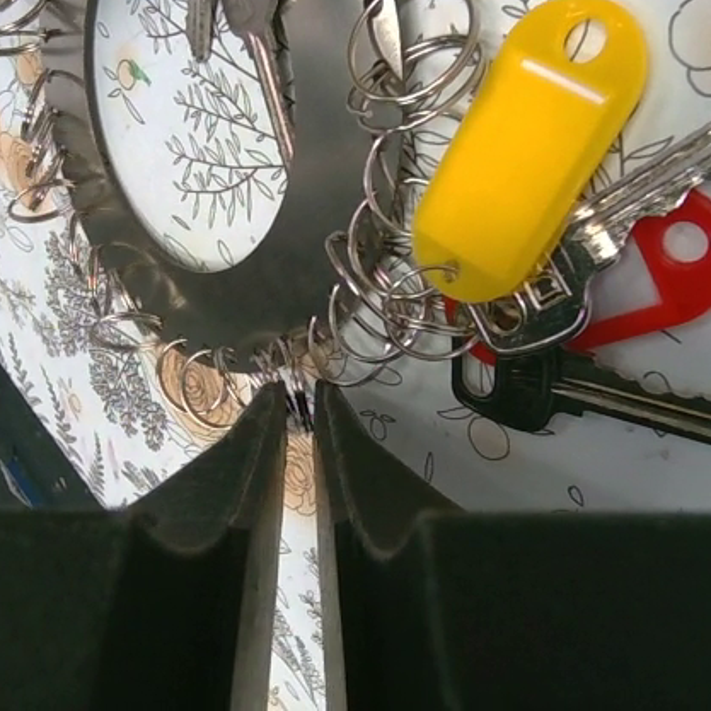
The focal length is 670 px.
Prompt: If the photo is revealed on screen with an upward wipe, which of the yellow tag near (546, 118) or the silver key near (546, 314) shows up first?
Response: the silver key

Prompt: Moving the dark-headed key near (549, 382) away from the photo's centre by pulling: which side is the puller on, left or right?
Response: right

